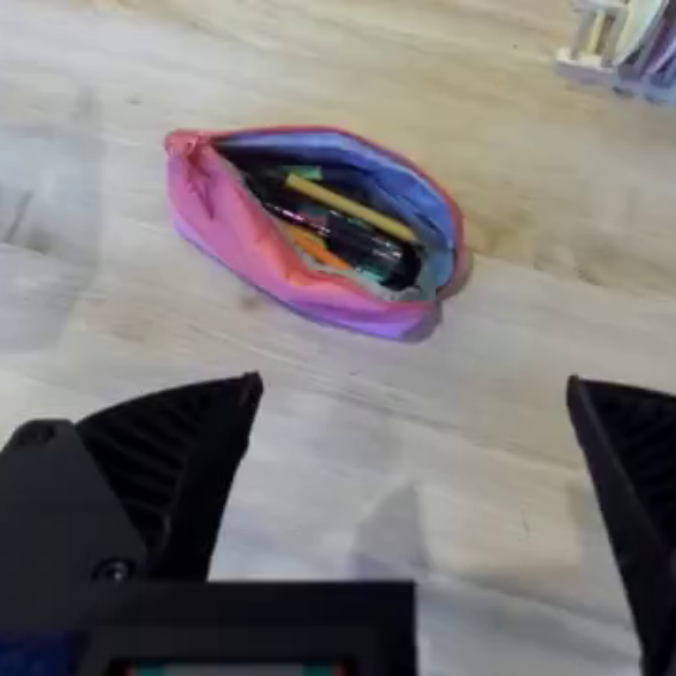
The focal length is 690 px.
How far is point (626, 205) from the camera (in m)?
0.528
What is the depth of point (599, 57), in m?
0.552
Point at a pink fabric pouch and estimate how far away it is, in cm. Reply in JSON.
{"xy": [224, 222], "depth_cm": 47.2}
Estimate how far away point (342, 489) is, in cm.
46.6
